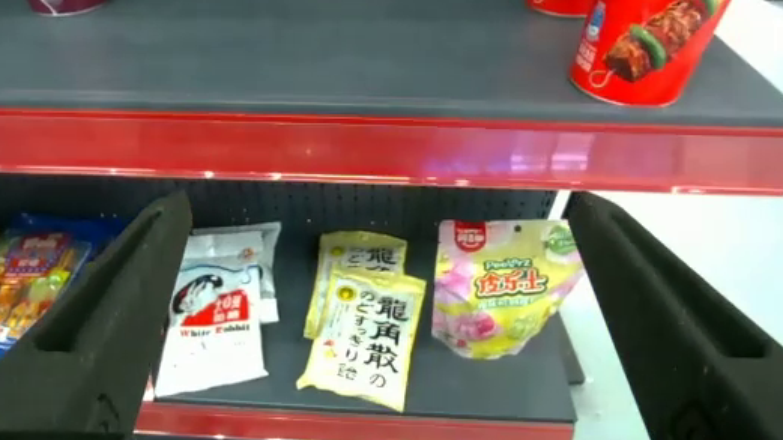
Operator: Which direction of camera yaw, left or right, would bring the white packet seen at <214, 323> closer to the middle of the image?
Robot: left
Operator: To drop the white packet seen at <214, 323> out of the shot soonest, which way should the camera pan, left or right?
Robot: right
